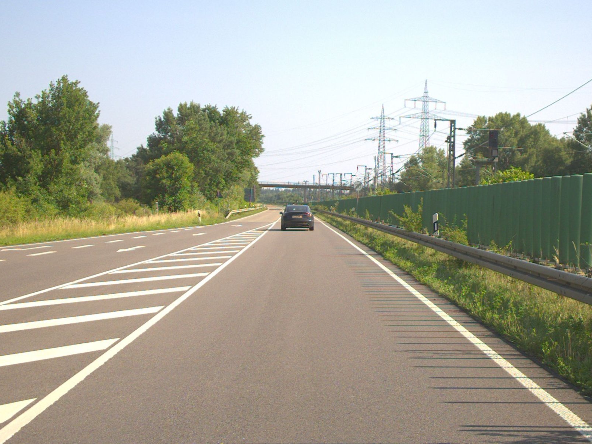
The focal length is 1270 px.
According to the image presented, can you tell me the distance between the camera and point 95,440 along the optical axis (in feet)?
26.2

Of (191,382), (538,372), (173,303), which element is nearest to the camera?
(191,382)

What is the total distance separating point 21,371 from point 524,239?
11601 mm

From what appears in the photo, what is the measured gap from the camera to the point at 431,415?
360 inches

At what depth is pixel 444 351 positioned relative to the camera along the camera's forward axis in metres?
13.0

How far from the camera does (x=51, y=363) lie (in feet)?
39.2

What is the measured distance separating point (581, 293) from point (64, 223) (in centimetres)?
4643

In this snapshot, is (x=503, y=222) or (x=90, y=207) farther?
(x=90, y=207)

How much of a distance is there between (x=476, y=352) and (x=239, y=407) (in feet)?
14.0

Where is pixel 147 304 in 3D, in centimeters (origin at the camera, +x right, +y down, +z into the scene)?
(-219, 121, 1870)

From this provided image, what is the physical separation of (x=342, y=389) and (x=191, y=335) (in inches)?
172

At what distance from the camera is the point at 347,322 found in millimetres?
16176

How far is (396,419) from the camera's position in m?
8.99

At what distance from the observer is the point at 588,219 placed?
16379 millimetres

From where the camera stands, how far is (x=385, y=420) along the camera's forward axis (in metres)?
8.94

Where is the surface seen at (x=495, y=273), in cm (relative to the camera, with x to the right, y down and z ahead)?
(376, 96, 2382)

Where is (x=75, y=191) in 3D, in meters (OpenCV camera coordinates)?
(-11.30, -1.58, 65.11)

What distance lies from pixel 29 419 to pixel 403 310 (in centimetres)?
976

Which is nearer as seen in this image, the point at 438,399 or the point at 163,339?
the point at 438,399

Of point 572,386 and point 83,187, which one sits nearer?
point 572,386

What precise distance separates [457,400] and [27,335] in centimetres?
599

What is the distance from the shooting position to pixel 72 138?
65888 mm

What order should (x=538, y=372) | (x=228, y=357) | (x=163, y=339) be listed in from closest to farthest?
(x=538, y=372) < (x=228, y=357) < (x=163, y=339)
